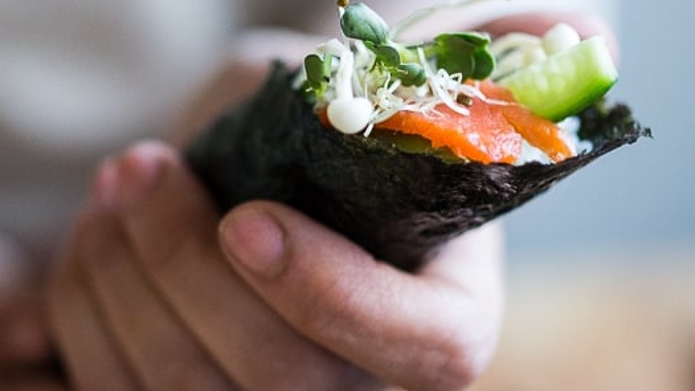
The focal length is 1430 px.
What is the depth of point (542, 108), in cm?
27.0
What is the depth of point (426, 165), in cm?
26.5
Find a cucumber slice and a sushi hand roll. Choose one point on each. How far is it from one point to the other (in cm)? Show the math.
Cucumber slice: at (564, 80), depth ≈ 26.7 cm
Sushi hand roll: at (418, 129), depth ≈ 26.2 cm
Offset across the image ≈ 2.9 cm
Depth offset = 26.7 - 26.2 = 0.5 cm
Total distance = √(offset across the image² + depth offset²) = √(2.9² + 0.5²) = 2.9 cm
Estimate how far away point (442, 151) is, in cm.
26.1
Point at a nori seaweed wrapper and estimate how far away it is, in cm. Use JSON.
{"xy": [373, 171], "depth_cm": 27.6}
